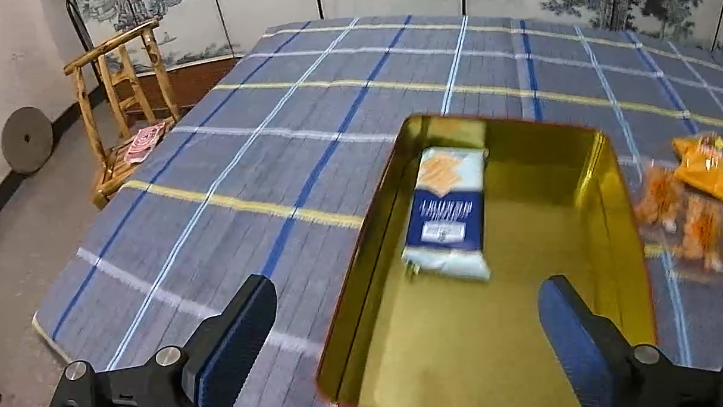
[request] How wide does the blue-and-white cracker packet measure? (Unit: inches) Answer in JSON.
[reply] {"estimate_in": 2.1}
